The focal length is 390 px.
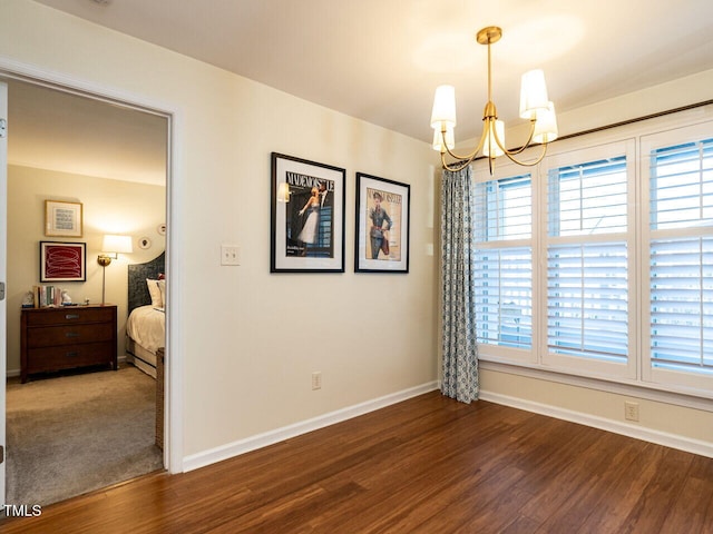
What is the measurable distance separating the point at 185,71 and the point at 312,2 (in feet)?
3.03

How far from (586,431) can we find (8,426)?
4316mm

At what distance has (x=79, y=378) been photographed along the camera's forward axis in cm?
437

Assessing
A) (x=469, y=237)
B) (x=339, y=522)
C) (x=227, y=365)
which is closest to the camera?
(x=339, y=522)

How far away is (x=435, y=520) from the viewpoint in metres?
1.83

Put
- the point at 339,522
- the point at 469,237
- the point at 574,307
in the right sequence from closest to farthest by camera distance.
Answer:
the point at 339,522 < the point at 574,307 < the point at 469,237

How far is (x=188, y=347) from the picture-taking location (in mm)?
2285

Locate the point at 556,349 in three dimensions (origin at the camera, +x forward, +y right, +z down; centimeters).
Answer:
(310, 158, 66)

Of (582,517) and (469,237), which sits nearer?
(582,517)

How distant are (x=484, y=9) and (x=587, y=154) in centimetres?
165

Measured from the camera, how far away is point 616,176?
2.82m

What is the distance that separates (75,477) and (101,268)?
3.60 metres

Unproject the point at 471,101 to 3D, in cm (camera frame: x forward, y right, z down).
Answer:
(288, 85, -122)

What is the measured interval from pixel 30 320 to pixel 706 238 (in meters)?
6.00

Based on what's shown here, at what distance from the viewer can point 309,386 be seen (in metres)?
2.88

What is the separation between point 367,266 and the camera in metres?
3.26

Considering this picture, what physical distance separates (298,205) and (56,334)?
3.54 meters

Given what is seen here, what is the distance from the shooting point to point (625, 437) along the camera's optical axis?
2752 mm

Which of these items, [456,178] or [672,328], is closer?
[672,328]

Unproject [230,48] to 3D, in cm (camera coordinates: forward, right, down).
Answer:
(220, -71, -123)

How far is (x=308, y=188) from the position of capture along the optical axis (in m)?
2.84

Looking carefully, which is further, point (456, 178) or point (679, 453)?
point (456, 178)

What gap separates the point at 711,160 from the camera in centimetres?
243
